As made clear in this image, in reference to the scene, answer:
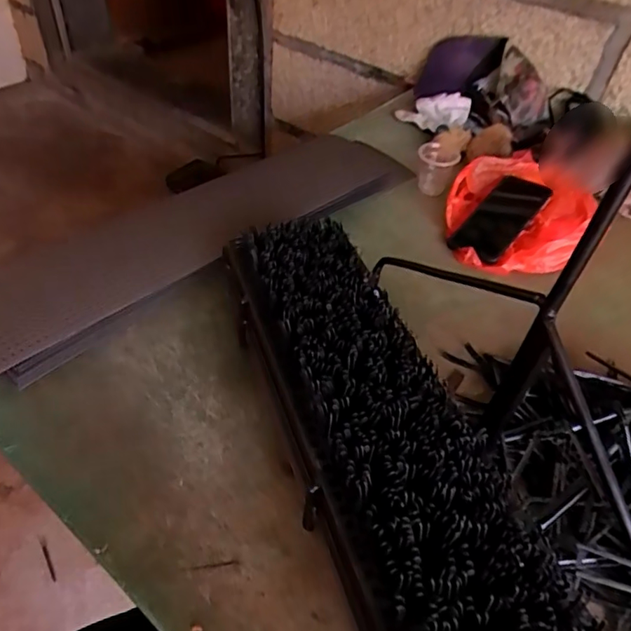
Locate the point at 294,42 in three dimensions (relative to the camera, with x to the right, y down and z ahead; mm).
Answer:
(-63, -835, 1603)

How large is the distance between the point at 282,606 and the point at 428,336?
0.390 meters

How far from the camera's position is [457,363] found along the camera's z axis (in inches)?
24.33

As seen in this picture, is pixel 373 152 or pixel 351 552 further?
pixel 373 152

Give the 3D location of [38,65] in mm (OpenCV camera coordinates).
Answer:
(-999, -900, 1889)

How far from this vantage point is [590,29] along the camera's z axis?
1.014 meters

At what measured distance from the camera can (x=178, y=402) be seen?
0.537 metres

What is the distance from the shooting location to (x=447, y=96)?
3.592 feet

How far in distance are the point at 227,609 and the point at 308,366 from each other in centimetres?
20.0

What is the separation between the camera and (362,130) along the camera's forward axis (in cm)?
106.7

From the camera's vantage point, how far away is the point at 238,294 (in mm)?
620

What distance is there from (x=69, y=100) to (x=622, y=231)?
1.870 metres

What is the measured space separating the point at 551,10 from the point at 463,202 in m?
0.529

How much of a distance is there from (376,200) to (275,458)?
488mm

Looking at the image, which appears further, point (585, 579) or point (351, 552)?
point (585, 579)

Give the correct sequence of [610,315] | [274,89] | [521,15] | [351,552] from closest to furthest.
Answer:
1. [351,552]
2. [610,315]
3. [521,15]
4. [274,89]

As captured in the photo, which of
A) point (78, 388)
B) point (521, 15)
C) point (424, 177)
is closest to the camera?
point (78, 388)

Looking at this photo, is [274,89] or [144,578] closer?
[144,578]

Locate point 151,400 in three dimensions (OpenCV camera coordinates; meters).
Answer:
(-0.168, 0.087, 0.535)

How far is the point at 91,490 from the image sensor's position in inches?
18.12

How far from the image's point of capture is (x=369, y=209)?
82.1cm

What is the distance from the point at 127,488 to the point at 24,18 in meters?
1.832

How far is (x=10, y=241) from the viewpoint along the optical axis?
1499 mm
